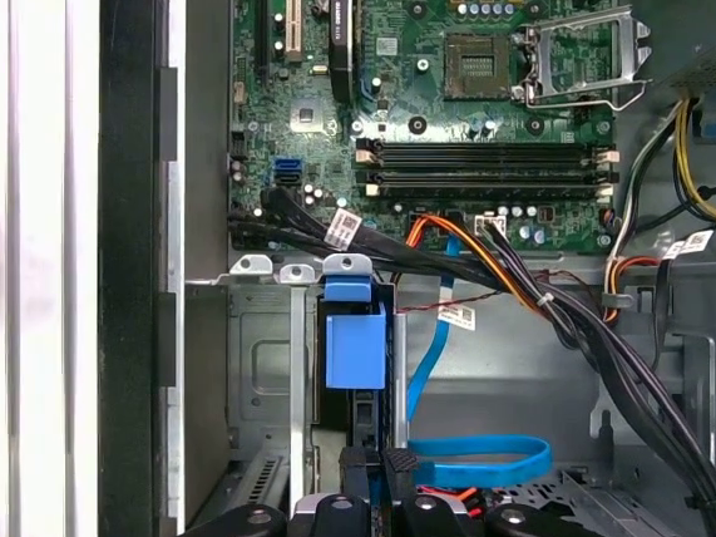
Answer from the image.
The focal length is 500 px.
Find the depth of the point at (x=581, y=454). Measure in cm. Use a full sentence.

The depth of the point at (x=581, y=454) is 33.6 cm.

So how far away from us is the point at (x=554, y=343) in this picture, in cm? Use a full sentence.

From where the picture was taken, the point at (x=554, y=343) is about 33.9 cm away.

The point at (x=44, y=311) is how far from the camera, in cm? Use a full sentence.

The camera is separated from the point at (x=44, y=311) by 33.7 cm.

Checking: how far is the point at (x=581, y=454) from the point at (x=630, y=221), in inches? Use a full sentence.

distance from the point at (x=581, y=454) to the point at (x=630, y=221) is roughly 6.2 in

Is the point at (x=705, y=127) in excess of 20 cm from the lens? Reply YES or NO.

YES

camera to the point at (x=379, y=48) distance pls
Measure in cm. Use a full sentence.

The point at (x=379, y=48) has a depth from the camera of 32.6 cm.

